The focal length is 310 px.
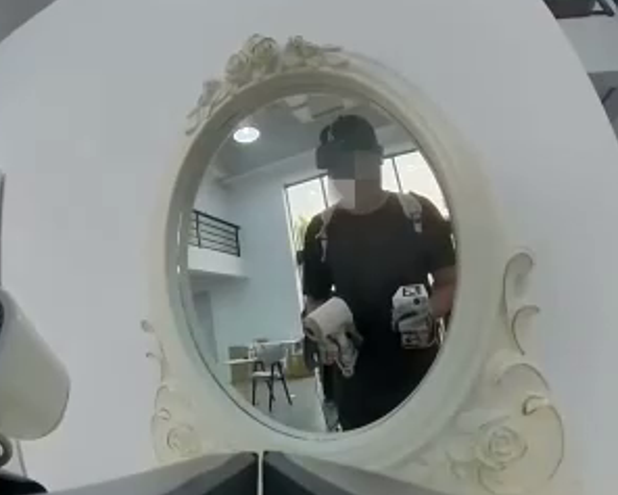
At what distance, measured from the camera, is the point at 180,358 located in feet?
1.575

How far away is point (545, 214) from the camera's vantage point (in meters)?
0.356

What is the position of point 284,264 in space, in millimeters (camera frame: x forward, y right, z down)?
(490, -37, 25)

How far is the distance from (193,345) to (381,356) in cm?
31.2

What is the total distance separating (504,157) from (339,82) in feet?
0.839

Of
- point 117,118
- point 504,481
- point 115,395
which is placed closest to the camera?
point 504,481

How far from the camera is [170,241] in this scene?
532 millimetres

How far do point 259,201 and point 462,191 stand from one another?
303mm

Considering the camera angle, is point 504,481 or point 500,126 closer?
point 504,481

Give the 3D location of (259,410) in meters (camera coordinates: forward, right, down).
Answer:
(0.458, -0.076, 0.261)

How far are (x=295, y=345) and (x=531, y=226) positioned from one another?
1.176 feet

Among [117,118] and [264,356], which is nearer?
[264,356]

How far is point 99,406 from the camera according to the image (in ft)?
1.822

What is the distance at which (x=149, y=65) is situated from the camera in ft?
2.123

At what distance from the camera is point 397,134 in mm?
439

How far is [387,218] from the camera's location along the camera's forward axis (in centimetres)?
44.0

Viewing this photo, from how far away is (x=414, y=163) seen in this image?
427mm

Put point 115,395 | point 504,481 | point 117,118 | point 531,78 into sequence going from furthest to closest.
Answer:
point 117,118 → point 115,395 → point 531,78 → point 504,481

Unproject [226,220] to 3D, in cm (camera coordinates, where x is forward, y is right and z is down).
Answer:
(53.3, -14.1, -4.9)

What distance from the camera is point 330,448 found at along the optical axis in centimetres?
39.8

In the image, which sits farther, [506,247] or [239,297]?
[239,297]

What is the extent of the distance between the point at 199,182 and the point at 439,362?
49.1 centimetres

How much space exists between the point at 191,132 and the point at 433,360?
0.533 m
